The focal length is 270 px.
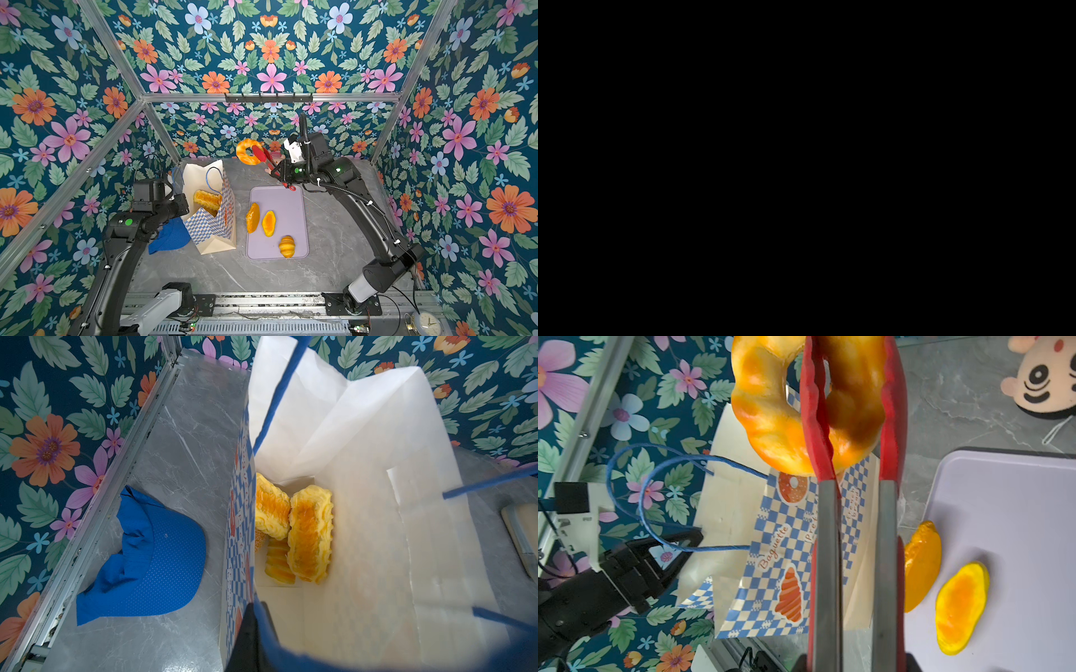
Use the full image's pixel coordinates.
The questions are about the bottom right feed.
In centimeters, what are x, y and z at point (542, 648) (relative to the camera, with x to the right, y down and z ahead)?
(-24.5, 12.9, 30.0)

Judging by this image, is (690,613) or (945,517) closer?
(945,517)

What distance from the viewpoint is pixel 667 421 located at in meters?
0.651

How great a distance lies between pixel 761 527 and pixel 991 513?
32.7 centimetres

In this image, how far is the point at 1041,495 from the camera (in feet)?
1.052

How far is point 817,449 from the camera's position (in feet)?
0.308

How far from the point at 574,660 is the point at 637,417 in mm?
490

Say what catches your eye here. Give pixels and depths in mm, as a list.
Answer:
- plush doll (1071, 362): 268 mm

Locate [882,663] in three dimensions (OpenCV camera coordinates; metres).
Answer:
(0.019, 0.037, 0.064)

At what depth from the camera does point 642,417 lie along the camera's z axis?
0.625 meters

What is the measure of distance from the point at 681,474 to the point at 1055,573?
73.6cm

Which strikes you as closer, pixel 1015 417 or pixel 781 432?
pixel 781 432

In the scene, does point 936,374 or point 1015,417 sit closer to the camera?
point 1015,417

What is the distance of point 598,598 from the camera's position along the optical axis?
0.323 metres

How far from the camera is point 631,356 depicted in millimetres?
593

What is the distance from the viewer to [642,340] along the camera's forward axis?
59.6 centimetres

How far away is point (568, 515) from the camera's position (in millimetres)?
322

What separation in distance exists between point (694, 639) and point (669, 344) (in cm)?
68.0
